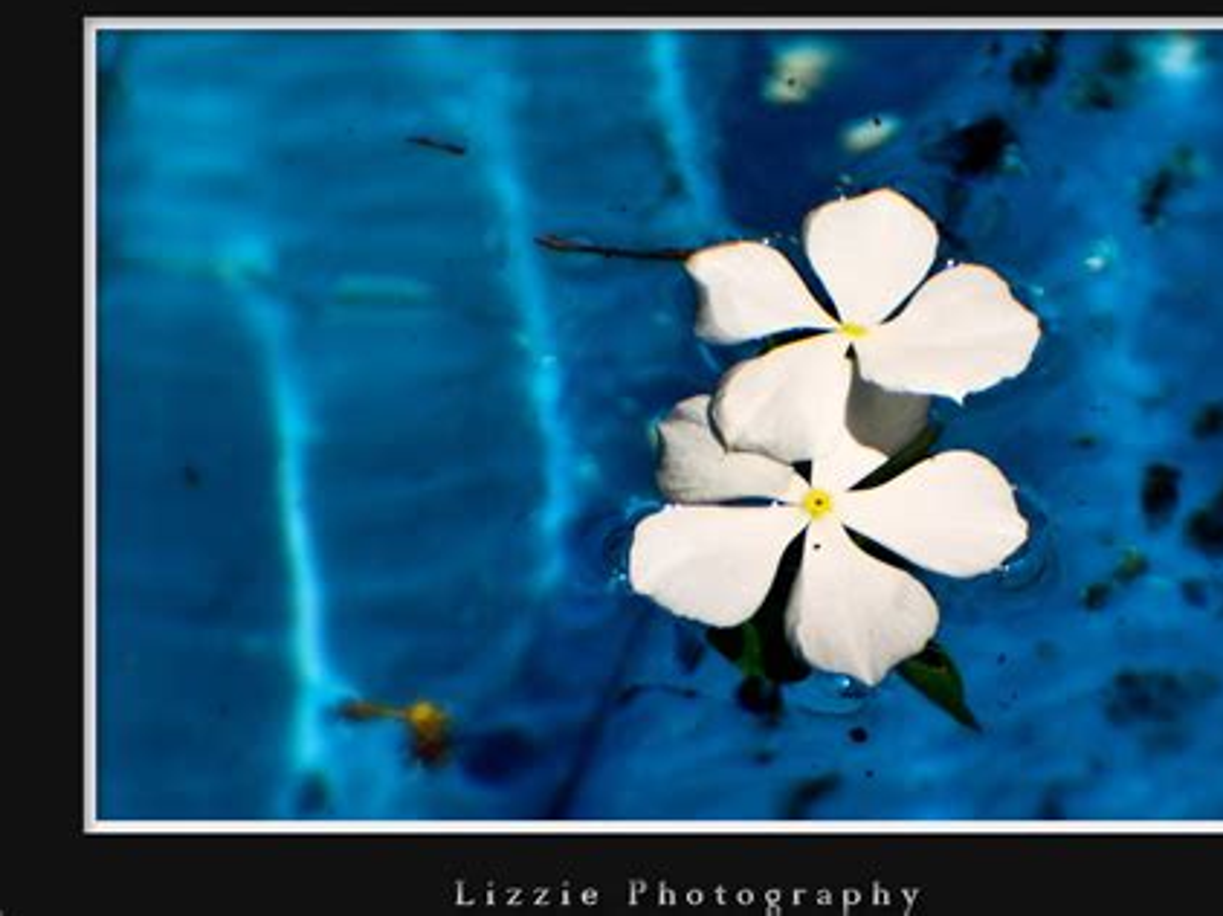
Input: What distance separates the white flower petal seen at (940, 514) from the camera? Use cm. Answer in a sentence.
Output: Relative to the camera, the white flower petal seen at (940, 514) sits at a depth of 23.7 centimetres.
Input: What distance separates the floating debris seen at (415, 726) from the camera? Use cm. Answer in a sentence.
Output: Relative to the camera, the floating debris seen at (415, 726) sits at a depth of 25.8 centimetres.
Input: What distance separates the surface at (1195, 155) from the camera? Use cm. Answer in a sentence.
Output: Relative to the camera, the surface at (1195, 155) sits at a depth of 25.6 centimetres.
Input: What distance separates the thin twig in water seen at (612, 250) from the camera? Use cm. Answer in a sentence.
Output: Relative to the camera, the thin twig in water seen at (612, 250) sits at a depth of 25.6 centimetres.
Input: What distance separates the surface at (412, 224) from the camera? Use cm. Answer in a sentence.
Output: Relative to the camera, the surface at (412, 224) sits at a depth of 25.7 centimetres.
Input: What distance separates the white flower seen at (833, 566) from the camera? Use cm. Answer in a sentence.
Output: Relative to the camera, the white flower seen at (833, 566) sits at a depth of 23.6 centimetres.
